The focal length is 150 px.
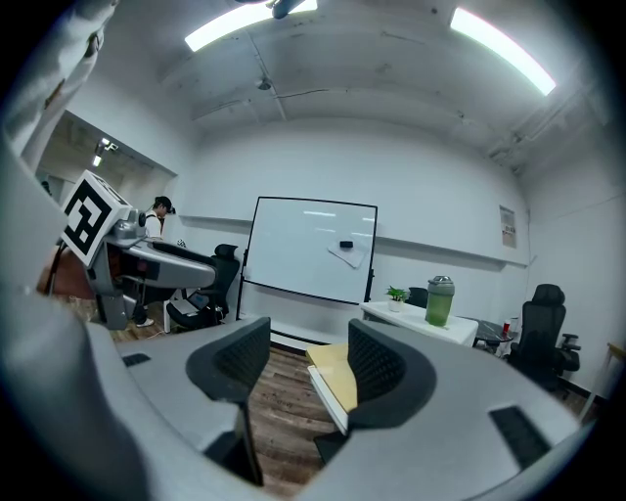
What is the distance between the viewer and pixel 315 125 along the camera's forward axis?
171.1 cm

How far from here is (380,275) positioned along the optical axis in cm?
150.5

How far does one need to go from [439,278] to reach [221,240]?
7.058 ft

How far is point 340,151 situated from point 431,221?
133.8 cm

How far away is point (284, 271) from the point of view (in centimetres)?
136.5

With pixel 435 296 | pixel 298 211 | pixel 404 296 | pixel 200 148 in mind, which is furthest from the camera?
pixel 200 148

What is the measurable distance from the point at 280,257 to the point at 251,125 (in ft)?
7.392

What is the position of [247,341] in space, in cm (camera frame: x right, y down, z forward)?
(-3.5, 5.1, 6.8)

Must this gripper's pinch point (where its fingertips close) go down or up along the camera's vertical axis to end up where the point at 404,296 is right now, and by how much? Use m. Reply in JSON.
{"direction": "down", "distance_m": 0.139}

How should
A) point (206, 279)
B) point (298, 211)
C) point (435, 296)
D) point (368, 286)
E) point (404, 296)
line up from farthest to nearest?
point (298, 211), point (368, 286), point (404, 296), point (435, 296), point (206, 279)

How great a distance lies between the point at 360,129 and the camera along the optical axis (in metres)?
1.600

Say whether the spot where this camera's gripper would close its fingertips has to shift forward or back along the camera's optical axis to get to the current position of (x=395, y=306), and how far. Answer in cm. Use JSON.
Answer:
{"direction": "forward", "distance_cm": 39.1}

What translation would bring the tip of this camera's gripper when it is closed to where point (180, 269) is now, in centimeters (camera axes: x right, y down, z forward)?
(-12.9, -2.9, 1.5)

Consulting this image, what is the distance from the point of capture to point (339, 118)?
65.72 inches

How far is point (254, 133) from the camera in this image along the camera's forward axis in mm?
1870

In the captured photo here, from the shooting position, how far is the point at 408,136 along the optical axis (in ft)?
4.892

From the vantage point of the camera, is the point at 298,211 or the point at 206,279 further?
the point at 298,211

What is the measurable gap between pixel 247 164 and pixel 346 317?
230.7cm

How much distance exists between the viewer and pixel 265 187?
1695 mm

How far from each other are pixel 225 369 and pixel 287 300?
168.8cm

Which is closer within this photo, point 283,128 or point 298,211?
point 298,211

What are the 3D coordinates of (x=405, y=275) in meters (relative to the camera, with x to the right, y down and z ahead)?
(1.039, 0.327, 1.461)

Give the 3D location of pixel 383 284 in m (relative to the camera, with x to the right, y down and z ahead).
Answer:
(0.785, 0.417, 1.486)

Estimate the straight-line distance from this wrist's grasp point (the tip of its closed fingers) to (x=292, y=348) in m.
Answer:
1.884

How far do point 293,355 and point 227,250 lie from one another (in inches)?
58.56

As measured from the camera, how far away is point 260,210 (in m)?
1.480
